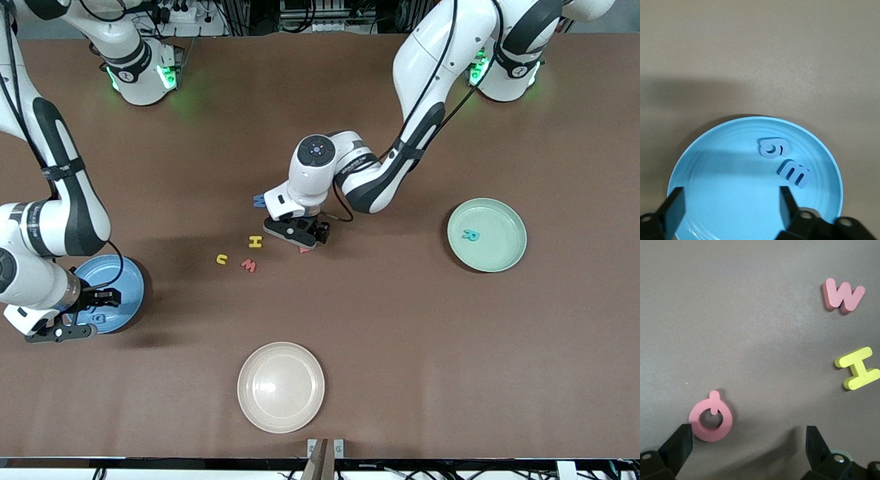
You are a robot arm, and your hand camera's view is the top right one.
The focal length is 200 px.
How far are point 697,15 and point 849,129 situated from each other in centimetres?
21.8

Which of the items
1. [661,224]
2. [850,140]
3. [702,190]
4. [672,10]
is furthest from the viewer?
[850,140]

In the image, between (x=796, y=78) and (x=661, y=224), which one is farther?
(x=796, y=78)

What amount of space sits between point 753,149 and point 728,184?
0.05 m

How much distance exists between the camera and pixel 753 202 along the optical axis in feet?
0.78

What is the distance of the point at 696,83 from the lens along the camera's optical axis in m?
0.21

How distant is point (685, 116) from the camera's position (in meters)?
0.22

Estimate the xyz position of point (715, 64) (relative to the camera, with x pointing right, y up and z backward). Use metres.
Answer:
(-0.049, 0.061, -0.212)

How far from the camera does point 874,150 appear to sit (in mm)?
253

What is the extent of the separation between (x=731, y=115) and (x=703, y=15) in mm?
112

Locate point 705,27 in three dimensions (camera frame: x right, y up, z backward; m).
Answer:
(-0.058, 0.099, -0.205)

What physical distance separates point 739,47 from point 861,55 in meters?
0.14

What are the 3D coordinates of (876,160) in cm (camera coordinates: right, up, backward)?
(14.6, -5.1, -25.5)

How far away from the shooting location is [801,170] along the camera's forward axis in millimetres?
232

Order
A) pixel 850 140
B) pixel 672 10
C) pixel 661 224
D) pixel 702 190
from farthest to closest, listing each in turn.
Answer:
1. pixel 850 140
2. pixel 702 190
3. pixel 672 10
4. pixel 661 224

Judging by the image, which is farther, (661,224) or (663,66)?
(663,66)

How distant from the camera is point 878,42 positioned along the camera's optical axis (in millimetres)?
232

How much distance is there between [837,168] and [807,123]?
0.06 m

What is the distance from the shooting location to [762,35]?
0.21 meters

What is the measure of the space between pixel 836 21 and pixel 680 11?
170 millimetres

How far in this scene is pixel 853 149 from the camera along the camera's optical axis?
0.25m

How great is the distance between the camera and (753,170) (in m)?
0.23
